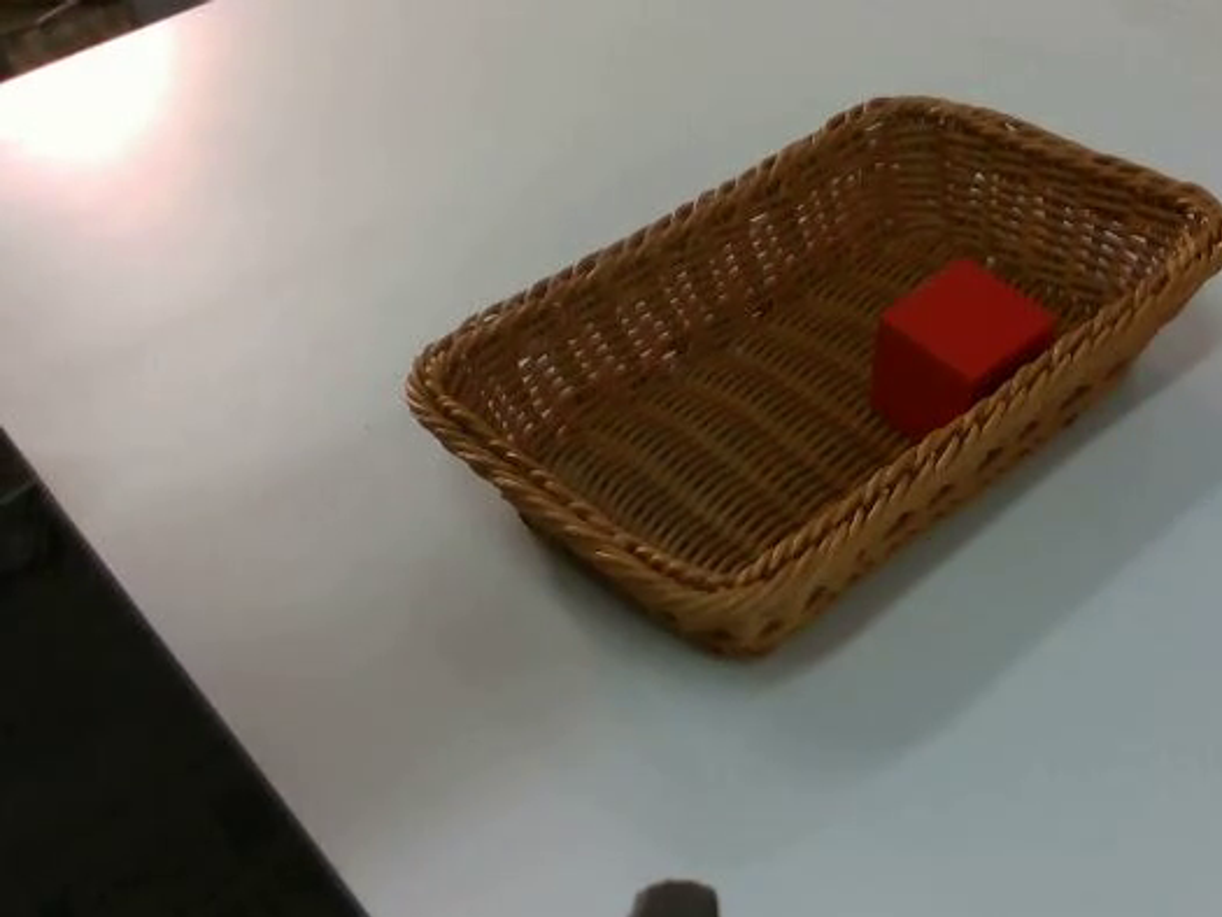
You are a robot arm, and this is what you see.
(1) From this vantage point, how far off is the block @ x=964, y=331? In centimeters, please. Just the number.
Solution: 51.7
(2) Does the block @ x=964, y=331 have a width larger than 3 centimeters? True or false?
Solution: True
